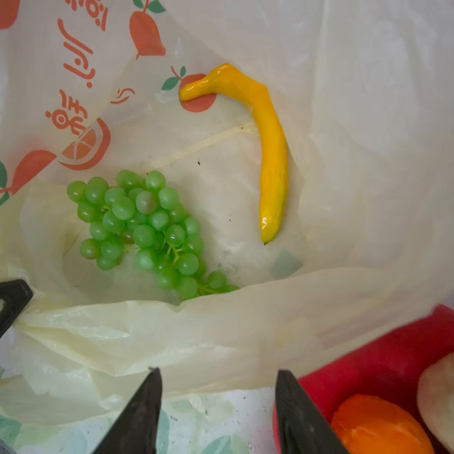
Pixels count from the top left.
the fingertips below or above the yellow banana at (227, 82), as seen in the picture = Below
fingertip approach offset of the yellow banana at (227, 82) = 24.5 cm
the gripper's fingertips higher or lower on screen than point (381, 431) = Higher
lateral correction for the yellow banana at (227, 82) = Right
